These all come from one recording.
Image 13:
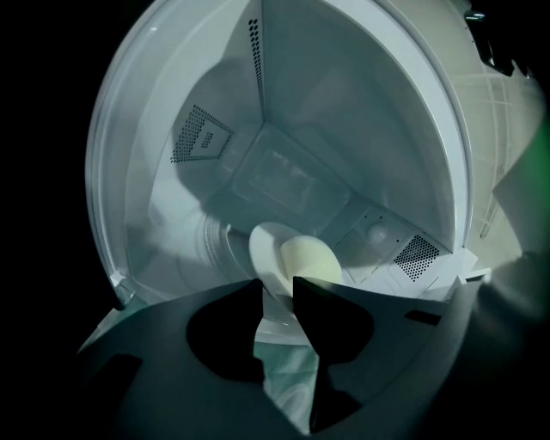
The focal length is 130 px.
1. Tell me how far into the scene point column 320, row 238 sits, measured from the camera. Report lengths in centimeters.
Looks like 35.4 centimeters.
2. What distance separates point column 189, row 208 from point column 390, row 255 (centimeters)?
My estimate is 30.3 centimeters.
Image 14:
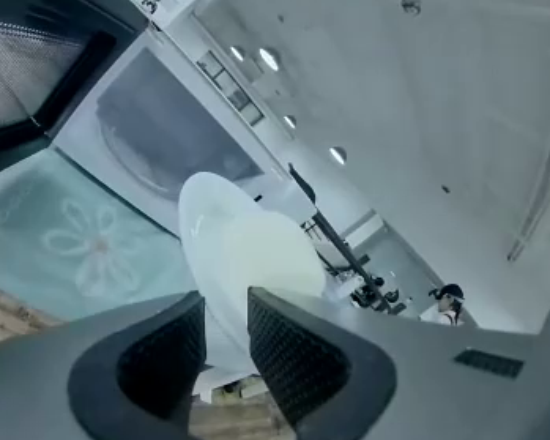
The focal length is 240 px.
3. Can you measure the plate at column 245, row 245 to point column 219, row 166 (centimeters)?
roughly 27.2 centimeters
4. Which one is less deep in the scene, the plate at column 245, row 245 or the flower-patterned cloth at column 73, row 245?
The plate is closer.
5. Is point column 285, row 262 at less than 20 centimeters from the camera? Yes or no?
Yes
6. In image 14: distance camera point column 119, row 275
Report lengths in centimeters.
It's 27.4 centimeters away.
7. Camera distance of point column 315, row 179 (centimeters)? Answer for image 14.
Close to 646.6 centimeters.
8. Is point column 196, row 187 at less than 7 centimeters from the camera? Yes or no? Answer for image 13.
No
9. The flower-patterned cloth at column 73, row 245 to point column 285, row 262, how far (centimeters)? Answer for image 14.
About 25.9 centimeters, straight-line.
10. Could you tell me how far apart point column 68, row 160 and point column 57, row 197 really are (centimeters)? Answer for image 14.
It comes to 8.7 centimeters.
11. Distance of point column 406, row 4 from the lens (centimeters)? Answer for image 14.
That's 161.7 centimeters.
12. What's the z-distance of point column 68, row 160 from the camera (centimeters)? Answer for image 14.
Looks like 27.7 centimeters.
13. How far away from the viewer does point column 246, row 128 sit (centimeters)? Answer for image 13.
Maybe 20.3 centimeters.
